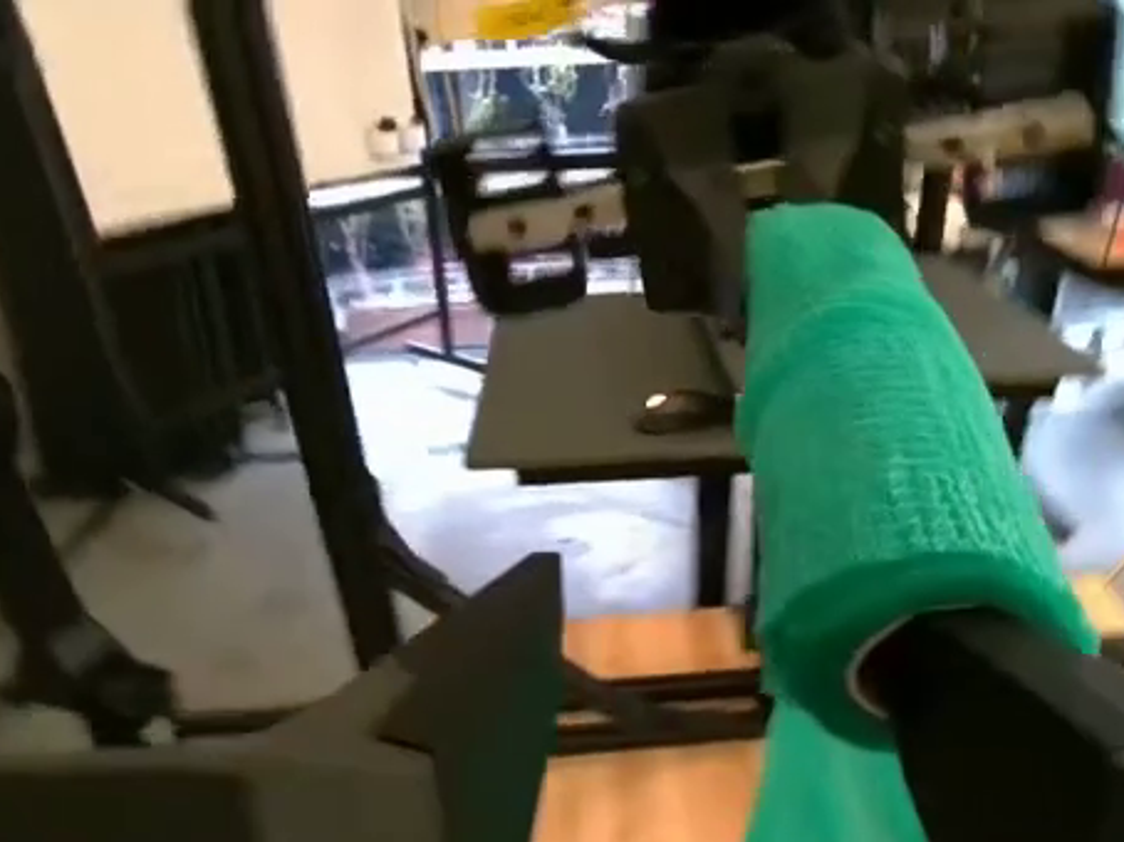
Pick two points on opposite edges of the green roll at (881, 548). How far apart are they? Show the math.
Physical size ≈ 3.3 cm
Edge pixels: (763, 548), (1053, 548)
Size in the image = 1053 - 763 = 290 px
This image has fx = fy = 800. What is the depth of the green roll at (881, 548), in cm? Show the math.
Depth = focal length × physical size / size in the image = 800 × 3.3 / 290 = 9.1 cm
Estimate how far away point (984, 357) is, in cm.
100.9
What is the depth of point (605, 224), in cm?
23.8
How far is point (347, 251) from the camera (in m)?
3.34
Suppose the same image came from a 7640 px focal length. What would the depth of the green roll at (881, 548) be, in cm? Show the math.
Depth = focal length × physical size / size in the image = 7640 × 3.3 / 290 = 86.9 cm
